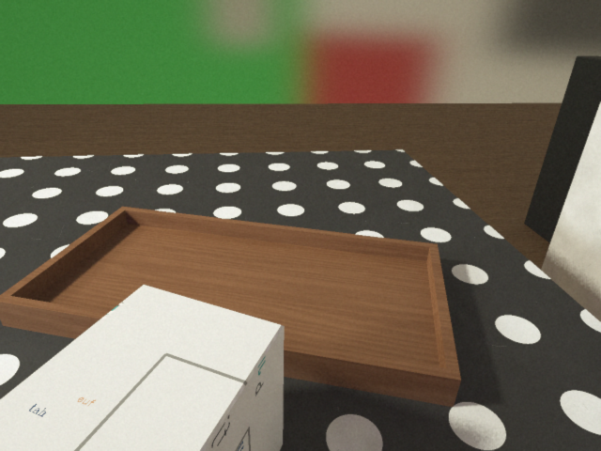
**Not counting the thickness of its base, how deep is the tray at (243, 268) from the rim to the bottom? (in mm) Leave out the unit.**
13

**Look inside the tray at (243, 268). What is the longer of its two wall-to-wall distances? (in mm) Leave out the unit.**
243

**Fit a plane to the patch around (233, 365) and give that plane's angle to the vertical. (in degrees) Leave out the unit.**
90

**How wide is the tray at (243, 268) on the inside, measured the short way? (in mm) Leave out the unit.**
117

